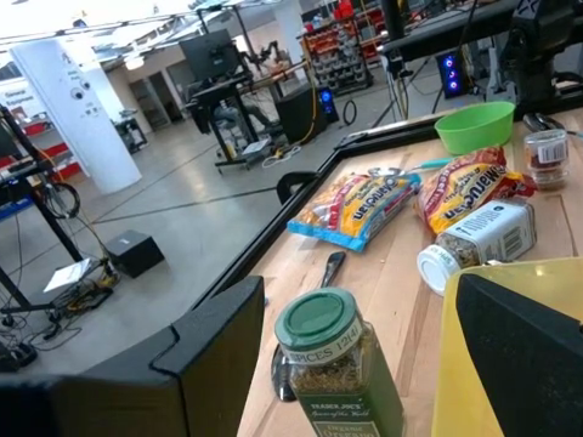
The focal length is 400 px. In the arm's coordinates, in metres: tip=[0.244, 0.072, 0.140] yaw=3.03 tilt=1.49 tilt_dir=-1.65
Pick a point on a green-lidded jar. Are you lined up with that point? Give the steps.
Green-lidded jar: pixel (341, 382)
Where the gripper would land, going straight down: below the image
Offset right in the image ≈ -0.035 m
Offset up in the image ≈ 0.057 m
Image right, in the arm's axes = (cos(yaw), sin(yaw)) = (cos(3.03), sin(3.03)) = (-0.994, 0.111)
Image up, in the arm's axes = (-sin(yaw), cos(yaw)) = (-0.111, -0.994)
Move = offset right * image right + offset up * image up = -0.035 * (-0.994, 0.111) + 0.057 * (-0.111, -0.994) = (0.028, -0.061) m
Goal = tip + move = (0.244, 0.072) + (0.028, -0.061) = (0.272, 0.011) m
Distance to move = sqrt(0.028^2 + (-0.061)^2) = 0.067 m
Lined up (within 0.02 m)? 0.067 >= 0.02, so no
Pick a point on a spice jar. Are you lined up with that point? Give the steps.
Spice jar: pixel (493, 236)
Where the gripper would land, going straight down: below the image
Offset right in the image ≈ 0.093 m
Offset up in the image ≈ 0.201 m
Image right, in the arm's axes = (cos(yaw), sin(yaw)) = (cos(3.03), sin(3.03)) = (-0.994, 0.111)
Image up, in the arm's axes = (-sin(yaw), cos(yaw)) = (-0.111, -0.994)
Move = offset right * image right + offset up * image up = 0.093 * (-0.994, 0.111) + 0.201 * (-0.111, -0.994) = (-0.115, -0.189) m
Goal = tip + move = (0.244, 0.072) + (-0.115, -0.189) = (0.129, -0.117) m
Distance to move = sqrt((-0.115)^2 + (-0.189)^2) = 0.221 m
Lined up (within 0.02 m)? 0.221 >= 0.02, so no
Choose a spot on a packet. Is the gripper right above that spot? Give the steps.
Packet: pixel (474, 181)
Where the gripper would land, going straight down: below the image
Offset right in the image ≈ 0.107 m
Offset up in the image ≈ 0.278 m
Image right, in the arm's axes = (cos(yaw), sin(yaw)) = (cos(3.03), sin(3.03)) = (-0.994, 0.111)
Image up, in the arm's axes = (-sin(yaw), cos(yaw)) = (-0.111, -0.994)
Move = offset right * image right + offset up * image up = 0.107 * (-0.994, 0.111) + 0.278 * (-0.111, -0.994) = (-0.137, -0.264) m
Goal = tip + move = (0.244, 0.072) + (-0.137, -0.264) = (0.107, -0.192) m
Distance to move = sqrt((-0.137)^2 + (-0.264)^2) = 0.297 m
Lined up (within 0.02 m)? 0.297 >= 0.02, so no
